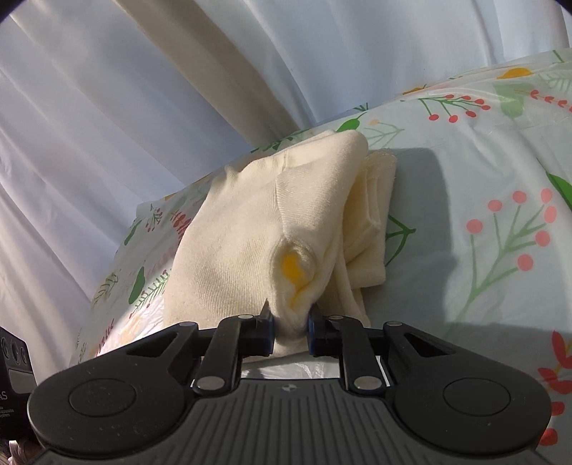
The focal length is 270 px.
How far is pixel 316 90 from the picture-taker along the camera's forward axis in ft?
1.24

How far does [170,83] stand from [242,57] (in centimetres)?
14.3

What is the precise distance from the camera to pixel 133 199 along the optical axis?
0.68 meters

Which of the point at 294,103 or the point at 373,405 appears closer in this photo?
the point at 373,405

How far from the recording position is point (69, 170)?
569mm

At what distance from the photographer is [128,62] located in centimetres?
33.6

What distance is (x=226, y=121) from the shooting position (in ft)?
1.47

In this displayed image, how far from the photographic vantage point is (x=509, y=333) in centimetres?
9.8

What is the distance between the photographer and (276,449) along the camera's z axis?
0.04 meters

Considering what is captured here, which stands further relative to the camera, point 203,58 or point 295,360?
point 203,58

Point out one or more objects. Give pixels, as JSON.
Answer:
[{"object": "garment", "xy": [235, 244]}]

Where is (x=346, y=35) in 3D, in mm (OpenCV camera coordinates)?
(81, -297, 295)

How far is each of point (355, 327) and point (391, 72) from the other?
1.325ft

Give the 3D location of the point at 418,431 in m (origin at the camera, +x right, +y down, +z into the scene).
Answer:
(0.025, 0.038, 0.038)

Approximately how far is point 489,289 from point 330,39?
37.4 cm

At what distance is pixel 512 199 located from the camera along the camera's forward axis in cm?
13.3

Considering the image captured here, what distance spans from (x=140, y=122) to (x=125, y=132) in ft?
0.18

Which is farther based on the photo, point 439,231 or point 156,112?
point 156,112
